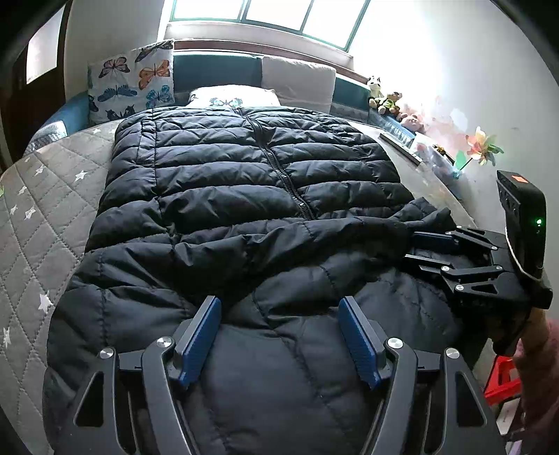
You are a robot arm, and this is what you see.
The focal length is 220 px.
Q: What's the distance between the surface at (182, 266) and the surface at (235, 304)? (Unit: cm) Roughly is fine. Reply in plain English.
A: The Euclidean distance from the surface at (182, 266) to the surface at (235, 304) measures 4 centimeters.
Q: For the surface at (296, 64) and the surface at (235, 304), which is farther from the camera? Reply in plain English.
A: Comparing the surface at (296, 64) with the surface at (235, 304), the object at greater depth is the surface at (296, 64).
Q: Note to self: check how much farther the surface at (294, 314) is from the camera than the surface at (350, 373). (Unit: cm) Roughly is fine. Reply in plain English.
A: From the camera, the surface at (294, 314) is more distant than the surface at (350, 373) by 3 centimeters.
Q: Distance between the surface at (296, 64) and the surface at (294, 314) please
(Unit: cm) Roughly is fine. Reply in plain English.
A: The Euclidean distance from the surface at (296, 64) to the surface at (294, 314) measures 163 centimeters.
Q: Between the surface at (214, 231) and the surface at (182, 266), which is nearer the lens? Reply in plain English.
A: Looking at the surface at (182, 266) and the surface at (214, 231), the camera sits closer to the surface at (182, 266).
